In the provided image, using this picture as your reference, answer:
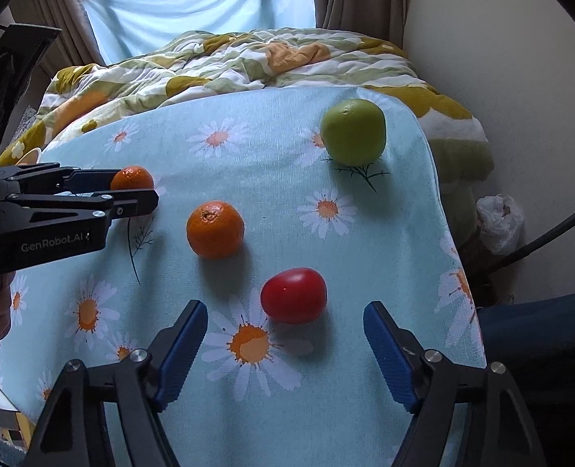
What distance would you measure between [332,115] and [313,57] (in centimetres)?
68.6

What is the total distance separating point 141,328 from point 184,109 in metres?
0.24

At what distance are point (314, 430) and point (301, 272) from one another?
9.0 cm

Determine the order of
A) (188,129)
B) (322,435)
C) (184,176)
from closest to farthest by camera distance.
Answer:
(322,435) → (184,176) → (188,129)

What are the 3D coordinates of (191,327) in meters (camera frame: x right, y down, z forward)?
(-0.038, 0.038, 0.090)

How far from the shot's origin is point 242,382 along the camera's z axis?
0.394 feet

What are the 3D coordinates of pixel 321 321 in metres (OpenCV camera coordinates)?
(0.020, 0.050, 0.135)

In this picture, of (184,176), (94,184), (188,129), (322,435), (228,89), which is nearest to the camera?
(322,435)

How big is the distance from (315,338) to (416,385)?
0.245ft

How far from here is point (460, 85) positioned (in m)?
0.56

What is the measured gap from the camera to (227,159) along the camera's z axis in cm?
20.2

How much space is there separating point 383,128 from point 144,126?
0.869 ft

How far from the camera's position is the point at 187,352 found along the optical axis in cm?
8.3

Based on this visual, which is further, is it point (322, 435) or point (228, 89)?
point (228, 89)

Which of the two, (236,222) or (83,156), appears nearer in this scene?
(236,222)

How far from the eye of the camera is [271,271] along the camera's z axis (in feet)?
0.50

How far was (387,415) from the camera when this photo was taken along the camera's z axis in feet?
0.34

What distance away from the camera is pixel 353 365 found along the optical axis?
0.398ft

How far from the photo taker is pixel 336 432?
0.334 ft

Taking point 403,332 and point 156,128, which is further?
point 156,128

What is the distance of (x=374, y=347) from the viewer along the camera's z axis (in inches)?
3.86

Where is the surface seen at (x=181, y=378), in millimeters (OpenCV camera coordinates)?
(-39, 53, 74)

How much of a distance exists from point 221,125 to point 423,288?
0.23 m
